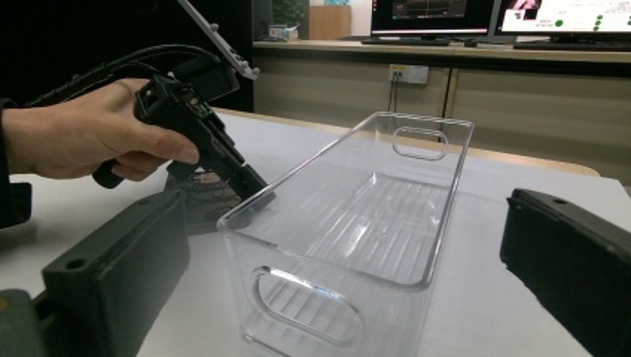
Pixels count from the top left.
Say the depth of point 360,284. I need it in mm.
123 millimeters

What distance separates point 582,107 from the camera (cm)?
120 centimeters

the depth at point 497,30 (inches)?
59 inches

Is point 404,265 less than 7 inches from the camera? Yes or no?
no

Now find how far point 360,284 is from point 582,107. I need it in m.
1.49 meters

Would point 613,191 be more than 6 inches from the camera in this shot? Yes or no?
yes

